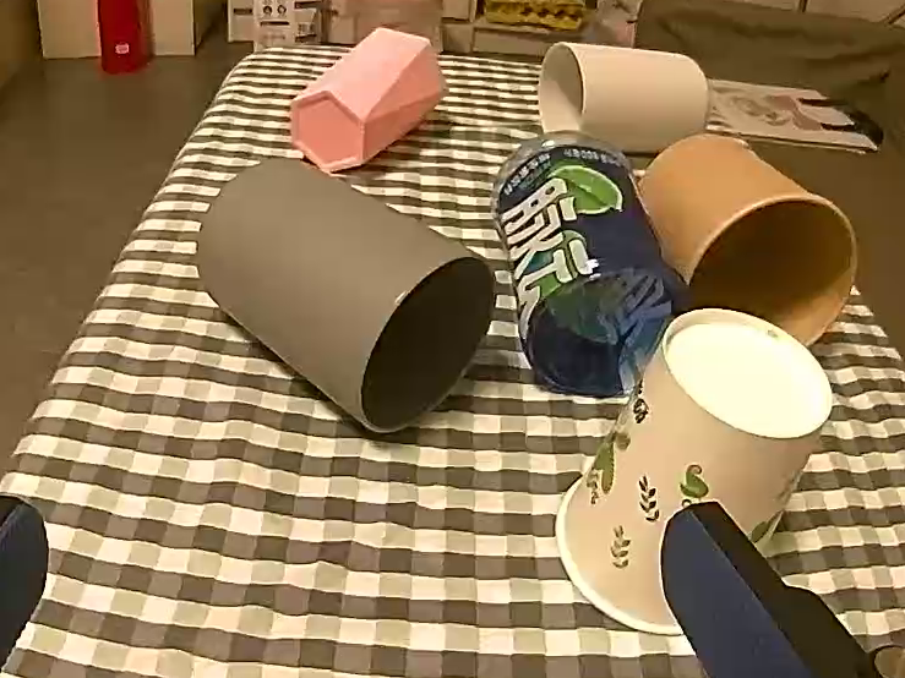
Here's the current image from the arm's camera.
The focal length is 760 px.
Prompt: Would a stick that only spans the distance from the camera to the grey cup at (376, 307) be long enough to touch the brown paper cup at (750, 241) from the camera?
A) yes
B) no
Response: B) no

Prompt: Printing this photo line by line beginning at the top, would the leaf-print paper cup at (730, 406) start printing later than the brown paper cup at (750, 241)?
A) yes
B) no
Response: A) yes

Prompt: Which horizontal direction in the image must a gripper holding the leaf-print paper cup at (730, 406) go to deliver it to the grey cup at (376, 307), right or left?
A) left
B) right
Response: A) left

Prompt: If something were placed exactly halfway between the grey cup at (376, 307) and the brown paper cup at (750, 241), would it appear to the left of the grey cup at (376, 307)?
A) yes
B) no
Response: B) no

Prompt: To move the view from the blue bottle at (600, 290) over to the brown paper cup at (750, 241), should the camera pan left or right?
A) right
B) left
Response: A) right

